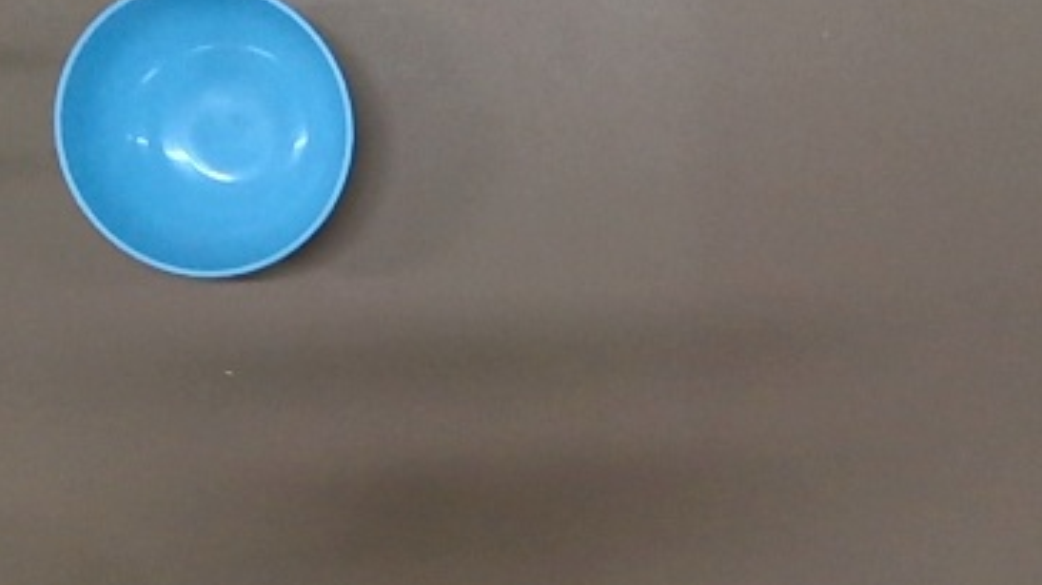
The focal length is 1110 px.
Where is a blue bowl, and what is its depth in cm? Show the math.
Position in the image: (204, 126)
Opposite edges: (52, 128), (355, 128)
Size in the image = 355 - 52 = 303 px
True size ≈ 13.7 cm
Distance = focal length · true size / size in the image = 1110 · 13.7 / 303 = 50.2 cm
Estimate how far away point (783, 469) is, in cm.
58.1
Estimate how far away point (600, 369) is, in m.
0.57
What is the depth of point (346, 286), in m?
0.56
